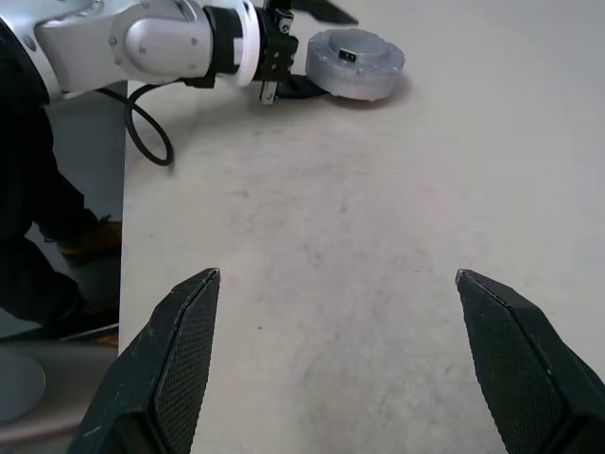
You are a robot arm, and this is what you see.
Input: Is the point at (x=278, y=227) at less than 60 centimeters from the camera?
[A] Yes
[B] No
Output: [A]
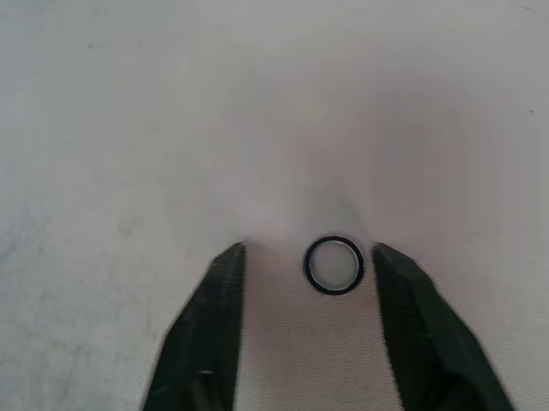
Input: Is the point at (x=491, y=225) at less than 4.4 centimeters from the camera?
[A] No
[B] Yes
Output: [A]
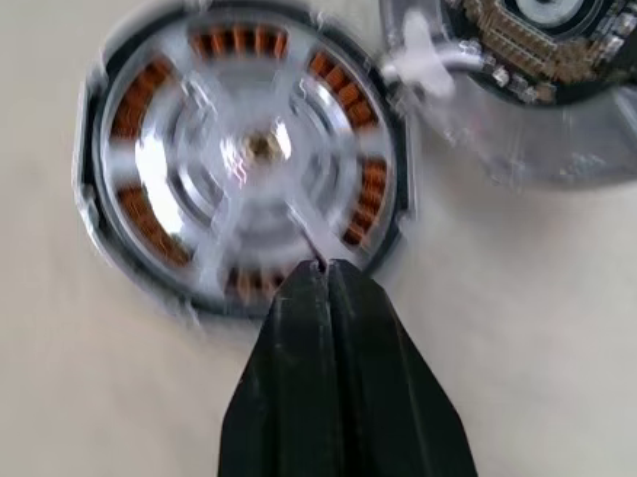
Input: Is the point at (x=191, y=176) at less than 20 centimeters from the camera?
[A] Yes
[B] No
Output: [A]
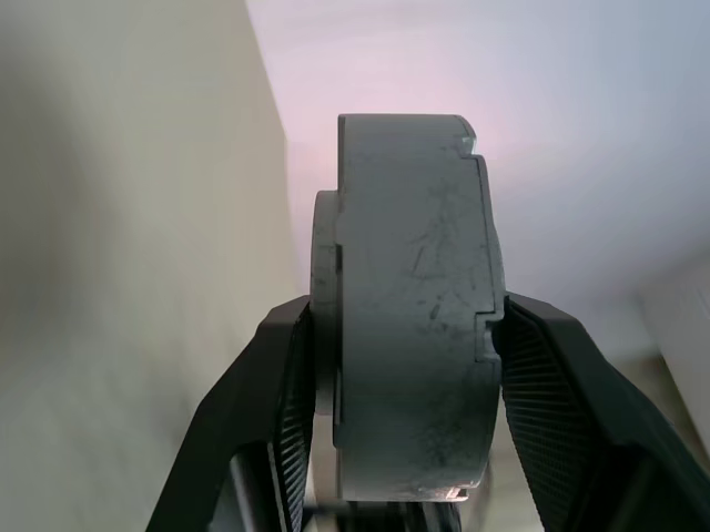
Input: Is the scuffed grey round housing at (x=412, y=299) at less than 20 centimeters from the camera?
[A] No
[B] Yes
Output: [B]
